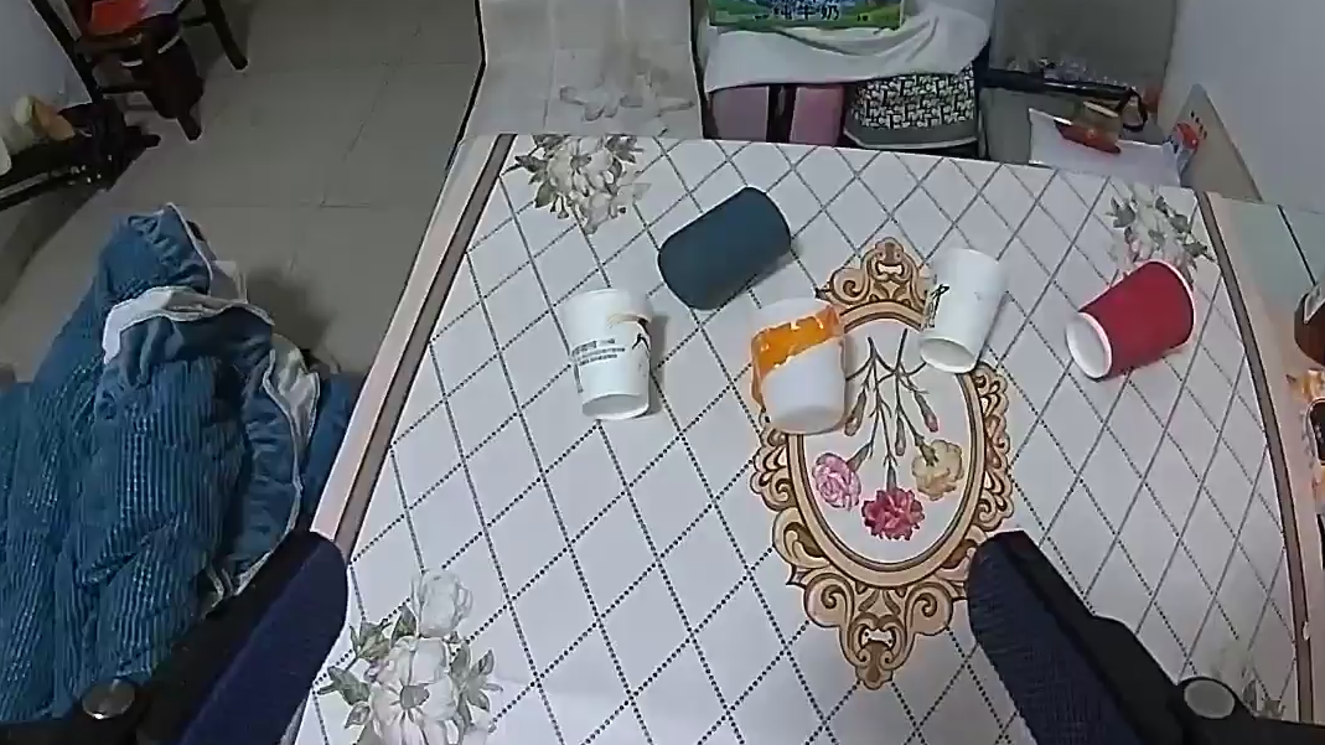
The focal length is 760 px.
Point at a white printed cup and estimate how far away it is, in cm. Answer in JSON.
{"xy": [607, 352], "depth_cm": 58.6}
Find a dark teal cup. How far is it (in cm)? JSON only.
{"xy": [725, 247], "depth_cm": 64.7}
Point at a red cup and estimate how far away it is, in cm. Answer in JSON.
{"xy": [1134, 319], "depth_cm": 57.1}
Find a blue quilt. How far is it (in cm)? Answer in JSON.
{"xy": [91, 501], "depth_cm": 81.0}
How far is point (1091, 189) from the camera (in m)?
0.748
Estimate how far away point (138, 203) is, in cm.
185.2
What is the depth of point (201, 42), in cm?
225.7
